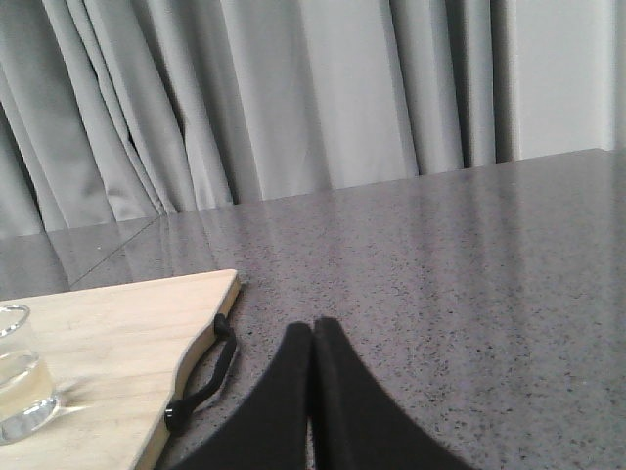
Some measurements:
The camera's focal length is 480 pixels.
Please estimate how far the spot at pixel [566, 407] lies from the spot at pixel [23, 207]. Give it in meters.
0.834 meters
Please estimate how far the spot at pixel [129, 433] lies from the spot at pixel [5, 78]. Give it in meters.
0.680 meters
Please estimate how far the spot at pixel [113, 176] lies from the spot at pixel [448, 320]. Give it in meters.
0.618 meters
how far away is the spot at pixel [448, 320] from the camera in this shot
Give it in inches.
13.0 inches
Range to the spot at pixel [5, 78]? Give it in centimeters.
71.9 centimeters
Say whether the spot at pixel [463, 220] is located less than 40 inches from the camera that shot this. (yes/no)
yes
